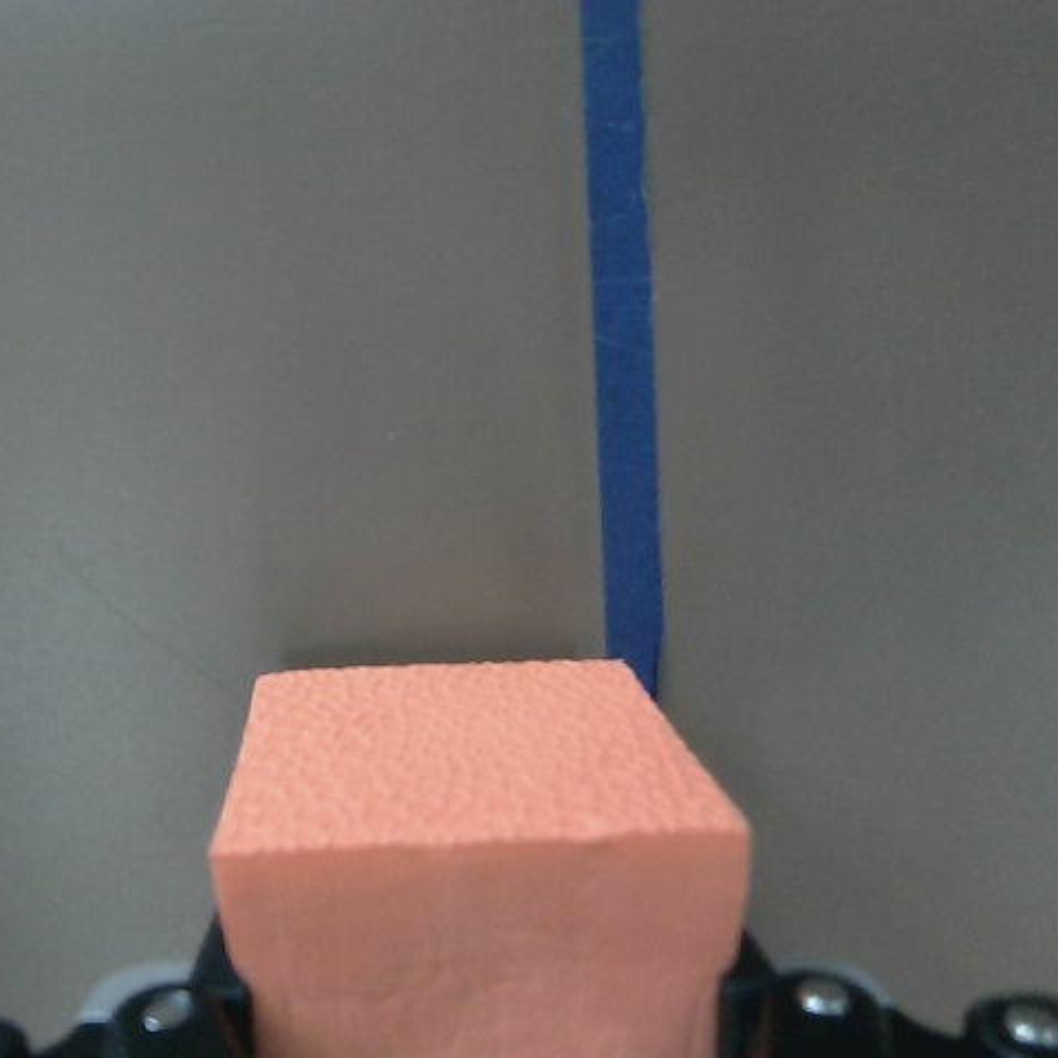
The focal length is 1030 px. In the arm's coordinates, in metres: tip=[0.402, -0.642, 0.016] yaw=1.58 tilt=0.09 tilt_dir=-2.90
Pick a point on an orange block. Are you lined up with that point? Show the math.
Orange block: pixel (479, 860)
Where the gripper would land: (459, 898)
Offset right in the picture ≈ 0.000 m
Offset up in the picture ≈ 0.021 m
Picture right, in the arm's axes = (cos(yaw), sin(yaw)) = (cos(1.58), sin(1.58)) = (-0.009, 1.000)
Picture up, in the arm's axes = (-sin(yaw), cos(yaw)) = (-1.000, -0.009)
Move = offset right × picture right + offset up × picture up = 0.000 × (-0.009, 1.000) + 0.021 × (-1.000, -0.009) = (-0.021, 0.000) m
Goal = tip + move = (0.402, -0.642) + (-0.021, 0.000) = (0.381, -0.642) m
Length of the move = √((-0.021)² + 0.000²) = 0.021 m
Lined up (within 0.02 m)? 0.021 ≥ 0.02, so no
